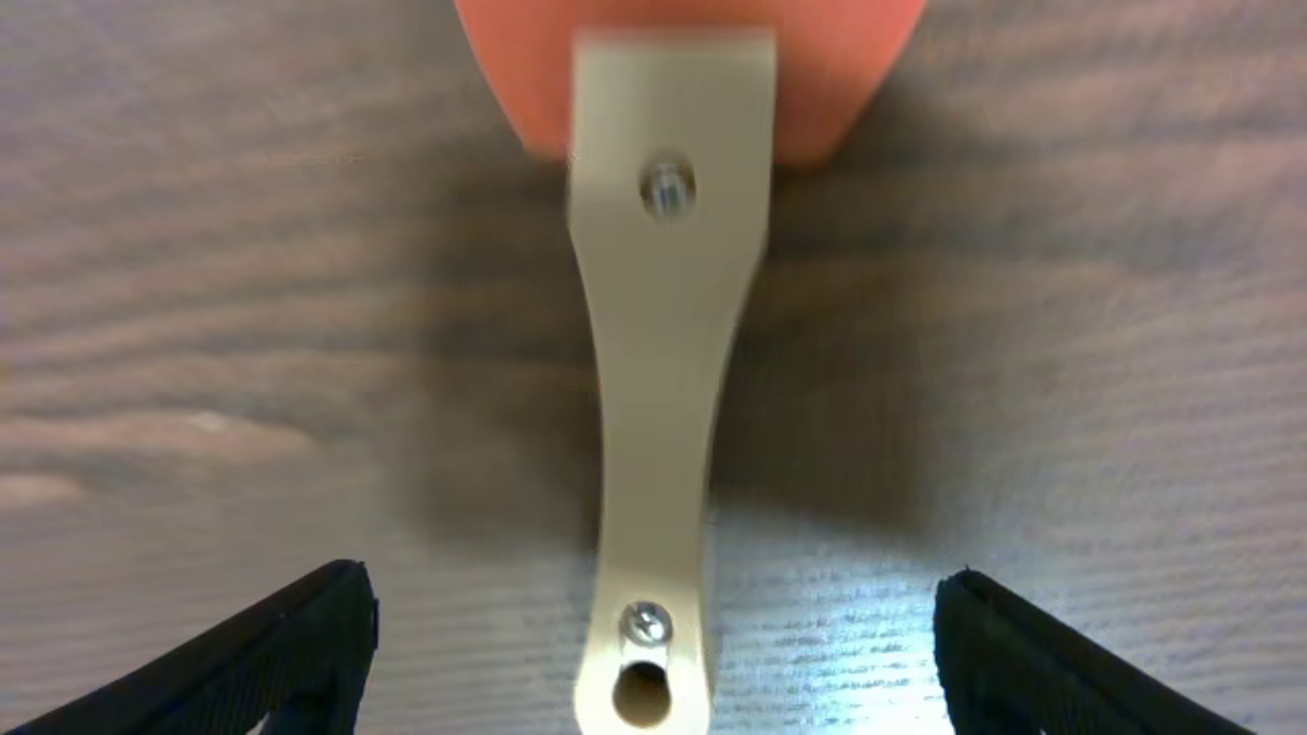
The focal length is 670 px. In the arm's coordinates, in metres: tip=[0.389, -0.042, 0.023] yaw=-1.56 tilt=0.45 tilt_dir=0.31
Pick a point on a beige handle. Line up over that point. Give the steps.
Beige handle: pixel (674, 101)
Going straight down, the gripper lands at: (668, 560)
Error right in the image: about 0.001 m
Error up in the image: about 0.078 m
Image right, in the arm's axes = (cos(yaw), sin(yaw)) = (cos(-1.56), sin(-1.56)) = (0.011, -1.000)
Image up, in the arm's axes = (-sin(yaw), cos(yaw)) = (1.000, 0.011)
Move = error right * image right + error up * image up = 0.001 * (0.011, -1.000) + 0.078 * (1.000, 0.011) = (0.078, 0.000) m
Goal = tip + move = (0.389, -0.042) + (0.078, 0.000) = (0.467, -0.042) m
Length of the move = sqrt(0.078^2 + 0.000^2) = 0.078 m
Lined up to begin with (within 0.02 m)? 0.078 >= 0.02, so no
